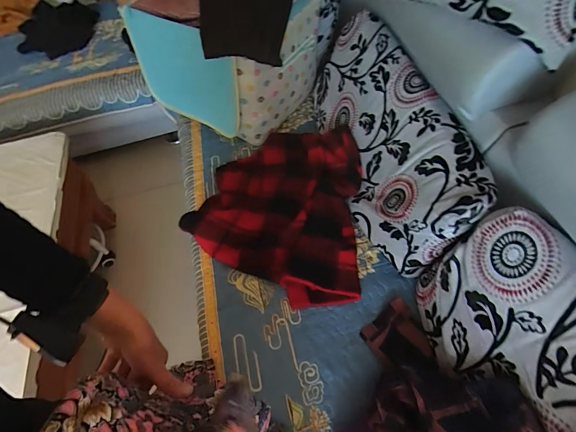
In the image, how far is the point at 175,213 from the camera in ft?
5.077

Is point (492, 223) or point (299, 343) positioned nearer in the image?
point (492, 223)

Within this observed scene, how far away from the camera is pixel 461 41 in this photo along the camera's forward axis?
27.46 inches

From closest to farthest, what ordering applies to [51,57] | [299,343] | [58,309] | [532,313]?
[58,309]
[532,313]
[299,343]
[51,57]

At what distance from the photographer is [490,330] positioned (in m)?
0.590

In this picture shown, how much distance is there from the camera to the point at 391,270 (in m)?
0.828

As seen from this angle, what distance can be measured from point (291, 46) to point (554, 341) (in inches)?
35.95

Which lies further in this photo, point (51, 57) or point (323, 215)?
point (51, 57)

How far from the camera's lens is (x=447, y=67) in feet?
2.505

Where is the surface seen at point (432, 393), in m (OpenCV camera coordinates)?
(0.258, 0.317, 0.594)

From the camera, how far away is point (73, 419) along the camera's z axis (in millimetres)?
227

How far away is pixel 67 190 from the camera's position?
3.971 feet

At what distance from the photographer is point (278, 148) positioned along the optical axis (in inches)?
41.22

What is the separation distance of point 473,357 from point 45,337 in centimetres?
66.7

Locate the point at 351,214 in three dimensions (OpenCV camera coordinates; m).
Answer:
(0.173, -0.003, 0.914)

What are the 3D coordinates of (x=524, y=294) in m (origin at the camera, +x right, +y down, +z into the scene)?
(0.388, 0.129, 0.547)

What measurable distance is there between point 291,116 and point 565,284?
2.873 feet

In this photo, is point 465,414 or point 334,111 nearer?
point 465,414

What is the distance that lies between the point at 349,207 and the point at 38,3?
1795 millimetres

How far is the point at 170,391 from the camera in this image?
16.33 inches

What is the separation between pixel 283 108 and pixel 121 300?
32.54 inches

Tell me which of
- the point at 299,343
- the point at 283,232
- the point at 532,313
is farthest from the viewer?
the point at 283,232

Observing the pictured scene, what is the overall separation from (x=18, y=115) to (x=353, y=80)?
4.026 ft
